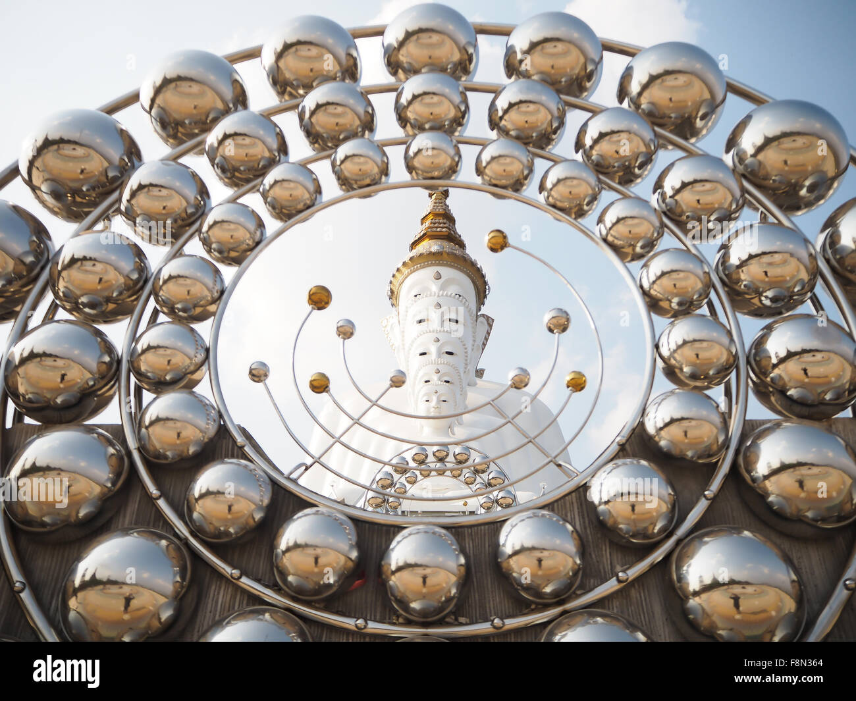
> Tell me the distance from the viewpoint to the chrome sphere at [738, 586]. No need to be exact. Don't use digits.
one hundred fifty-seven centimetres
> please estimate depth for pixel [684, 432]
No need to be exact. Don't use digits.
one hundred seventy-seven centimetres
> Find the depth of pixel [133, 372]. No need to be exact. Don't use digits.
one hundred eighty-eight centimetres
> Depth to pixel [656, 286], please. No need to be exact. Don't use digits.
one hundred ninety-four centimetres
